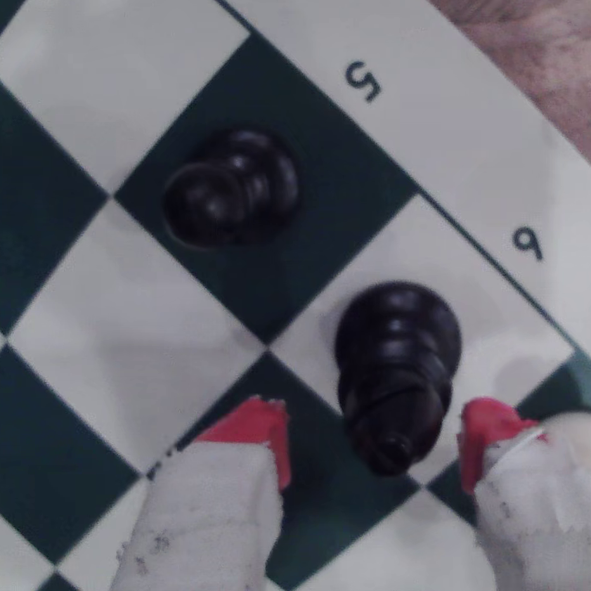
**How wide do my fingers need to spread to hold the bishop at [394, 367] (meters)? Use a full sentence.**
The bishop at [394, 367] measures 0.017 meters across.

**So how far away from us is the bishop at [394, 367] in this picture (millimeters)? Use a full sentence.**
The distance from the camera to the bishop at [394, 367] is 106 millimeters.

